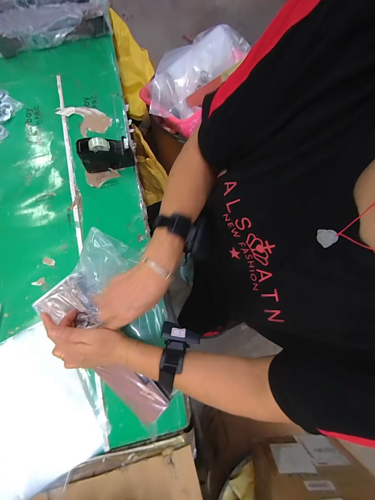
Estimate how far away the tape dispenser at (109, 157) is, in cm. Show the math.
Opposite edges: (78, 156), (132, 151)
Actual size ≈ 12.7 cm
Size in pixels = √((132 − 78)² + (156 − 151)²) = 54 px
Focal length ≈ 210 px
Depth = focal length × actual size / size in pixels = 210 × 12.7 / 54 = 49.4 cm
